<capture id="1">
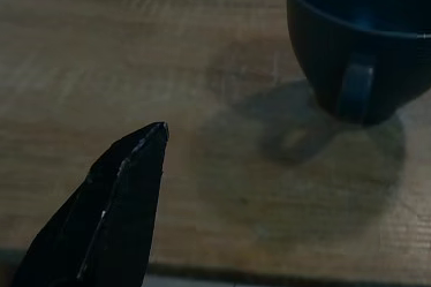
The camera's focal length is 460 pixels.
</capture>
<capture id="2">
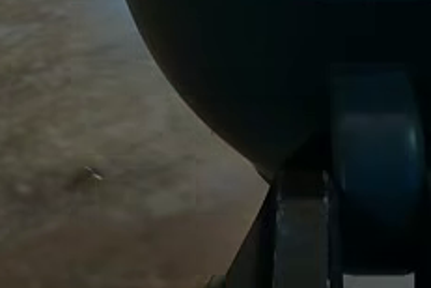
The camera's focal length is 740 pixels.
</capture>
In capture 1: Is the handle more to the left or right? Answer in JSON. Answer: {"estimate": "right"}
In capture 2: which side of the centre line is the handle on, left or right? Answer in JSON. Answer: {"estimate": "right"}
